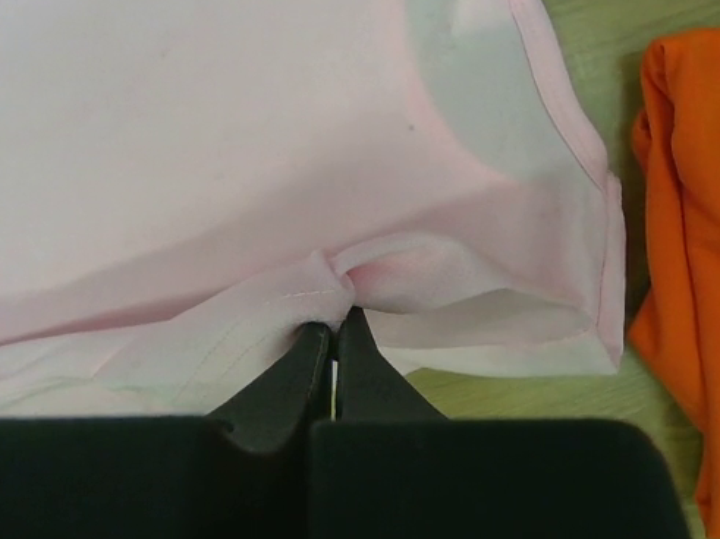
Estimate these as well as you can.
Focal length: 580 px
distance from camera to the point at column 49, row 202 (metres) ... 0.28
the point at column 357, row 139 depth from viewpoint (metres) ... 0.26
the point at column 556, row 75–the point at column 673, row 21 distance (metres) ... 0.05
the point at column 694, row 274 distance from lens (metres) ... 0.23
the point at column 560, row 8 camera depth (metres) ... 0.24
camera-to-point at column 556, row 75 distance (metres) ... 0.25
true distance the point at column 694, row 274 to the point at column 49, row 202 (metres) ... 0.29
